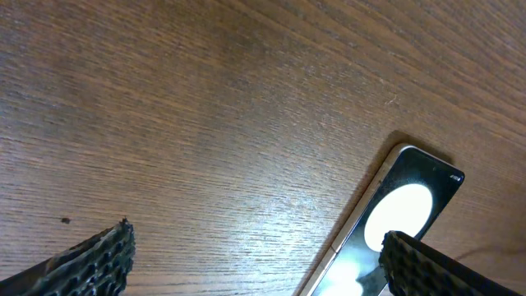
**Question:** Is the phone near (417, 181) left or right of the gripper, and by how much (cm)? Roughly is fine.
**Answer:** Right by 10 cm.

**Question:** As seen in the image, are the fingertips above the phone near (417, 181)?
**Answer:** No.

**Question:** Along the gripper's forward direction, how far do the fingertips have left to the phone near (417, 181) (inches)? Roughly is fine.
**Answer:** About 3 in.

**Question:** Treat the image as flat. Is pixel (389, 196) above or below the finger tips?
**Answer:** Above.

